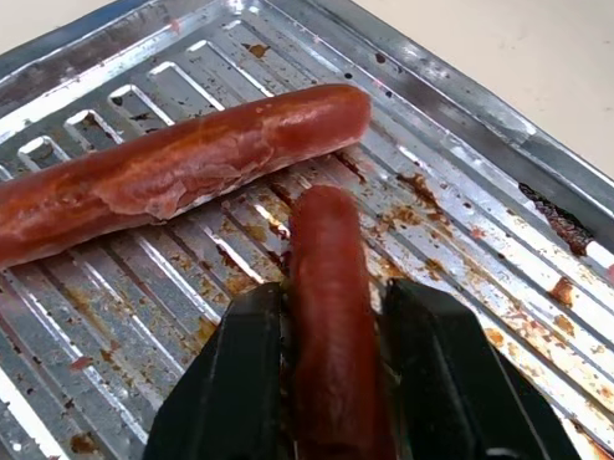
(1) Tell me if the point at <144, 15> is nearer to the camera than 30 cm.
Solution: Yep
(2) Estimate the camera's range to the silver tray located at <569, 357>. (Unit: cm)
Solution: 10.8 cm
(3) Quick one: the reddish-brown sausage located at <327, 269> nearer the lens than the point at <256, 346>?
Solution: Nope
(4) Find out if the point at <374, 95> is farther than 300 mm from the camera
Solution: Nope
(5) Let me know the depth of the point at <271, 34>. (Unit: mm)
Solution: 154 mm
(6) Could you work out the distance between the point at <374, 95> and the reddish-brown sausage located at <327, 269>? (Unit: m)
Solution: 0.069 m
